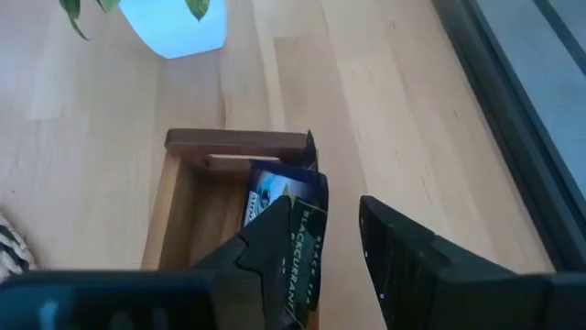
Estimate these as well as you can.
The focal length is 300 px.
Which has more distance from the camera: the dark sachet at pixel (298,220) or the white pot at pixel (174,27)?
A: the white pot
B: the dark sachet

A

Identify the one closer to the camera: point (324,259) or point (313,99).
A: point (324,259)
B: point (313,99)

A

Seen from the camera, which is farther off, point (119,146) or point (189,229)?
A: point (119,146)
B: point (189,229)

A

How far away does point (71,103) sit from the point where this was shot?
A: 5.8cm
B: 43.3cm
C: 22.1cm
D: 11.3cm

C

